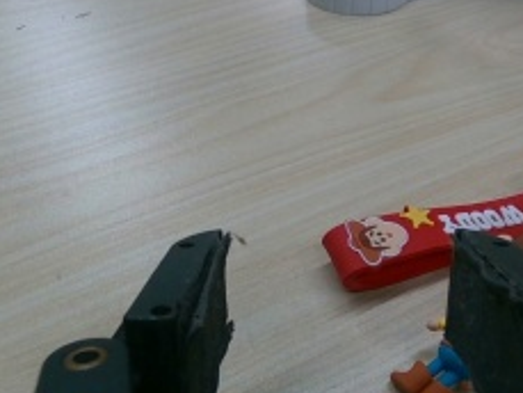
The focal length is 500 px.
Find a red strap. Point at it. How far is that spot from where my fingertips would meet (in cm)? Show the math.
Where the fingertips would meet: at (341, 264), depth: about 11.4 cm
Red strap: at (391, 247), depth: about 13.5 cm
Ahead = object depth - fingertip depth = 13.5 - 11.4 = 2.1 cm
Right of the fingertips: about 1.6 cm
Down from the fingertips: about -0.3 cm
Straight-line distance = sqrt(ahead^2 + right^2 + down^2) = sqrt(2.1^2 + 1.6^2 + (-0.3)^2) = 2.7 cm
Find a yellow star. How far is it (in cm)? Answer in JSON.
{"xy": [419, 213], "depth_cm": 14.7}
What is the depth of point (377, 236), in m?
0.14
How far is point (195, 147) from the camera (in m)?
0.19
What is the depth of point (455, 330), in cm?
9.7
